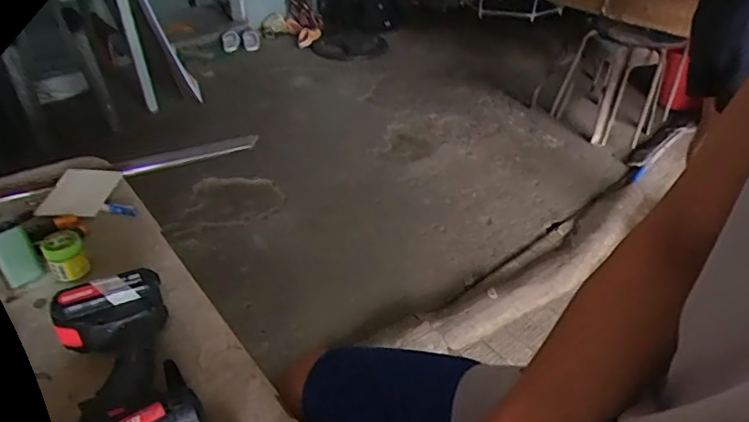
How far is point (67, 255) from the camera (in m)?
0.643
